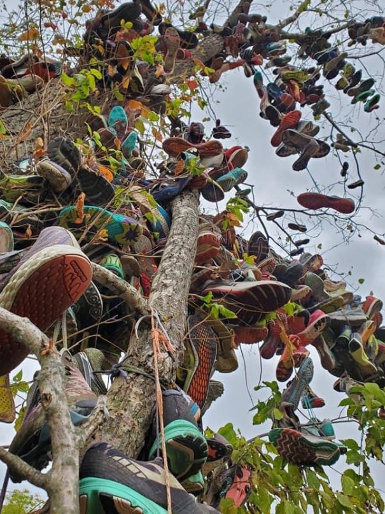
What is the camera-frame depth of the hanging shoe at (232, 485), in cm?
196.7
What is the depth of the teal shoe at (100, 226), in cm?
218.9
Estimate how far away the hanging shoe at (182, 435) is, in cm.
114.3
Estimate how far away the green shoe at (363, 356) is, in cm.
311.3
